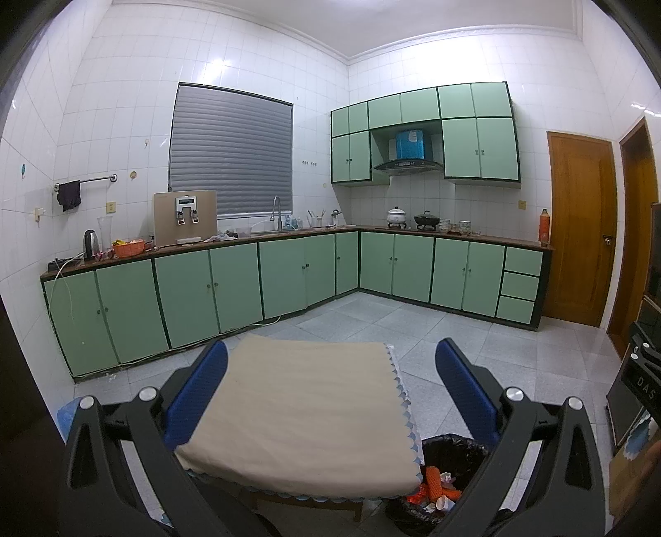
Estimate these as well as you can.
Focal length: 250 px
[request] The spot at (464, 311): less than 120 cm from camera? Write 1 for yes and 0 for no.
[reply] 0
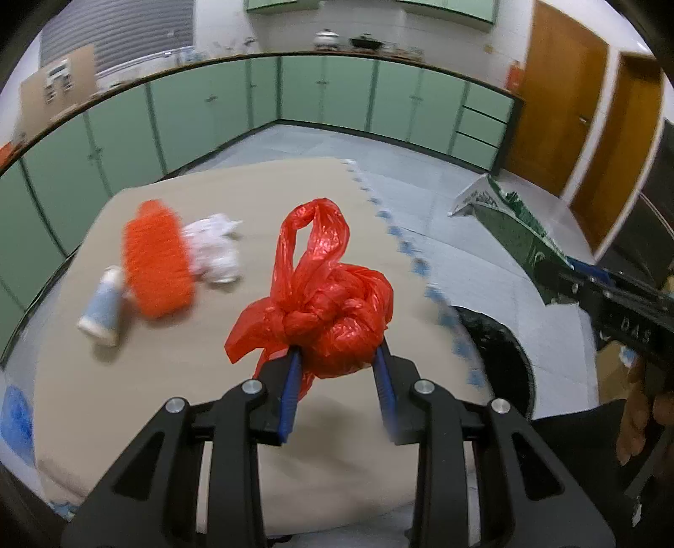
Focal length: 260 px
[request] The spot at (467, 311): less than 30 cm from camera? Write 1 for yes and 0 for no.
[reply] 0
